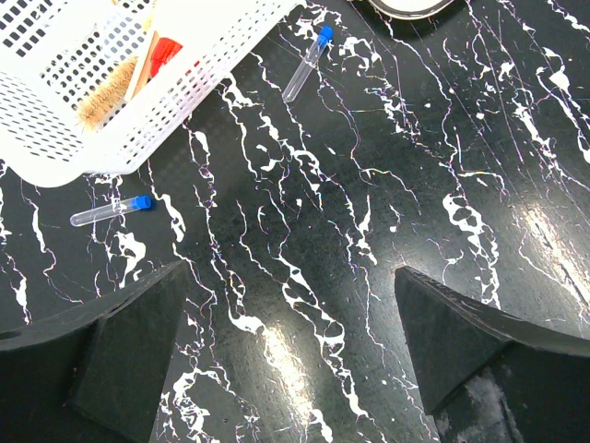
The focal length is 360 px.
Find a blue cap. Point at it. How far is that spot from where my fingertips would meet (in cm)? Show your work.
Where the fingertips would meet: at (291, 271), depth ≈ 14.9 cm
Blue cap: at (324, 37), depth ≈ 36.2 cm
Ahead = object depth - fingertip depth = 36.2 - 14.9 = 21.3 cm
Right of the fingertips ≈ 3.1 cm
Down from the fingertips ≈ -20.9 cm
Total distance = √(ahead² + right² + down²) = √(21.3² + 3.1² + (-20.9)²) = 30.0 cm
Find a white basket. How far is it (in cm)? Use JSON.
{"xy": [56, 54], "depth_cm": 40.3}
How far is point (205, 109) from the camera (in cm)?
37.5
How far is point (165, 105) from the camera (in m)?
0.312
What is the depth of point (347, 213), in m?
0.335
